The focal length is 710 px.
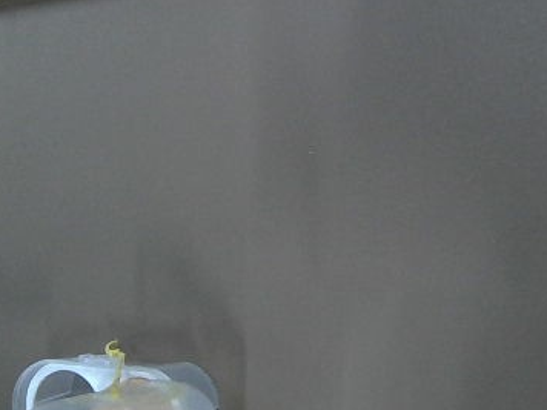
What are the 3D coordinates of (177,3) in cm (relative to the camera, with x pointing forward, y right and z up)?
(39.3, -5.1, 10.8)

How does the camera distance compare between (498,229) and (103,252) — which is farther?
(103,252)

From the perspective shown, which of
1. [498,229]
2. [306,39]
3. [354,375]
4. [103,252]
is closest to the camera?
[498,229]

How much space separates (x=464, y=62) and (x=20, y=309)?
287mm

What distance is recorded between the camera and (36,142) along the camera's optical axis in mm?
430

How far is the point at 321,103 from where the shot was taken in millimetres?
351

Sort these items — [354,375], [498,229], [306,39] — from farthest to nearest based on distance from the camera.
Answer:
1. [306,39]
2. [354,375]
3. [498,229]

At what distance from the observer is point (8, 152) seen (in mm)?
439

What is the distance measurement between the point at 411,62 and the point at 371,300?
0.373 ft

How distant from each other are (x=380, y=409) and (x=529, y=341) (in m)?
0.077

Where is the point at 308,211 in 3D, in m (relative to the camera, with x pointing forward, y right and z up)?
(0.351, 0.017, -0.003)

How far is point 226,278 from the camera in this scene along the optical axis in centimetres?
36.8

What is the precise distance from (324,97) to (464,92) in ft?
0.225

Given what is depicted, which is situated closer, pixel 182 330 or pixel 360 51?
pixel 360 51

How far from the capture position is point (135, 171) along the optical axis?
397 mm

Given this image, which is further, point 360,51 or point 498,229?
point 360,51

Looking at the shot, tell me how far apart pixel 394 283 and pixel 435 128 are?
75 mm

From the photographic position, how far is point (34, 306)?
1.387 ft

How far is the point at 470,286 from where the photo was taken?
31.3 centimetres

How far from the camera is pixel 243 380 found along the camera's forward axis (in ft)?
1.180

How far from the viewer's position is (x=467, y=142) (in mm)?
318

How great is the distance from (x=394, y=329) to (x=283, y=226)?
7.6cm

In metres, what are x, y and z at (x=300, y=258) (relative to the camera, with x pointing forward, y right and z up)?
(0.351, 0.013, -0.027)
